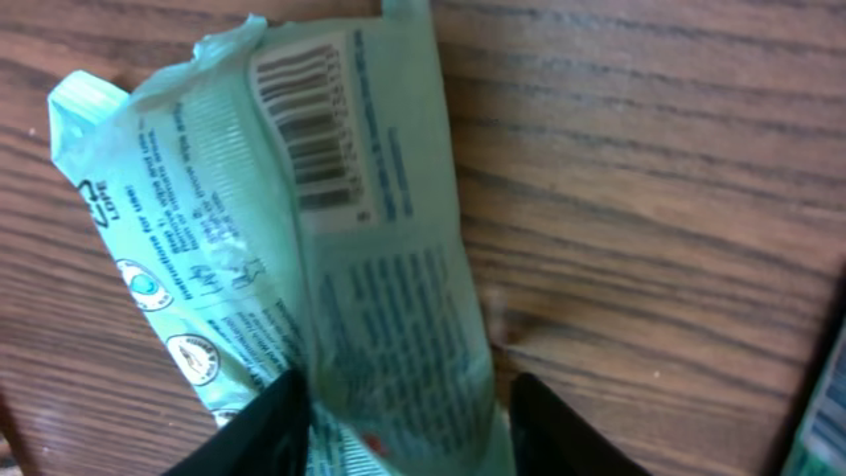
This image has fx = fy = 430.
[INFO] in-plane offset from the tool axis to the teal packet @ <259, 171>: left 28 mm, then up 50 mm
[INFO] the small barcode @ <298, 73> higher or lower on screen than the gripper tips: higher
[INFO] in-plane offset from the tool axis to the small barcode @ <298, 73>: left 19 mm, then up 66 mm
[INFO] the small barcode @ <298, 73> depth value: 68 mm
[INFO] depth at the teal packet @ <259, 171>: 75 mm
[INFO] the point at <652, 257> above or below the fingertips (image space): above
